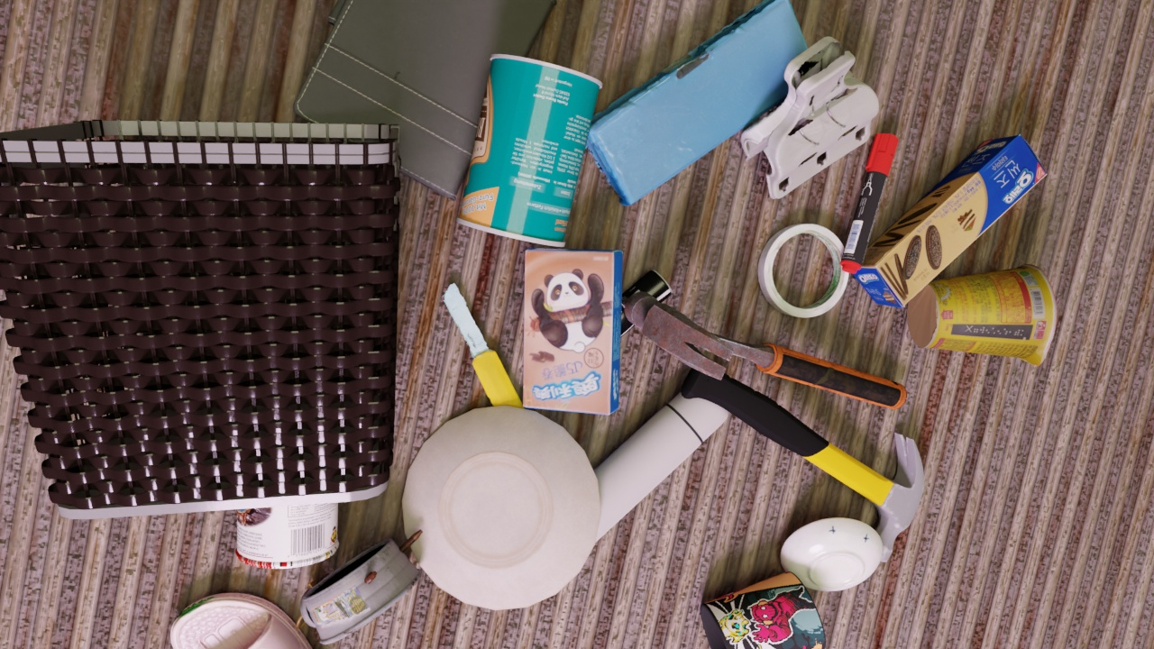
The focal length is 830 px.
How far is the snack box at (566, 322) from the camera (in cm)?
77.3
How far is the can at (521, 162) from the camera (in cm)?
72.6
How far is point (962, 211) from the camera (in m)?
0.814
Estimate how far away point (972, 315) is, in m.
0.796
